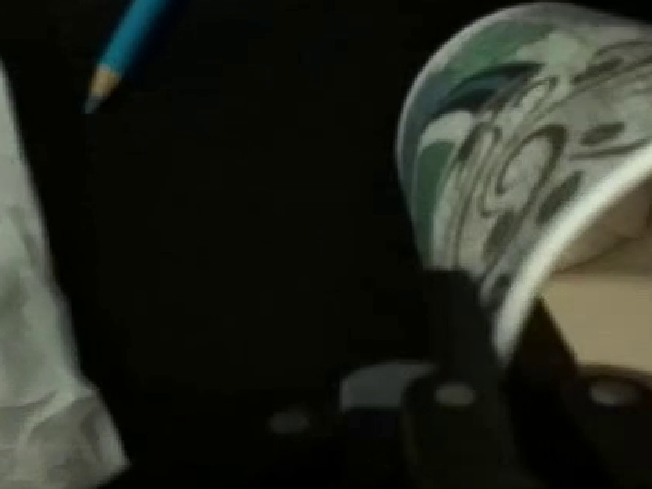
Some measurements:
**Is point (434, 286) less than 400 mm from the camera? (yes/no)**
Yes.

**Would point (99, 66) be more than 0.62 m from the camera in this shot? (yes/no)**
No.

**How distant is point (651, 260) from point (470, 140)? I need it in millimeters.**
67

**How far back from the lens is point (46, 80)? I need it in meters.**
0.289

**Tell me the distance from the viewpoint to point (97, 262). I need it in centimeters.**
30.8

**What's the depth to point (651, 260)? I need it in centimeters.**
24.7

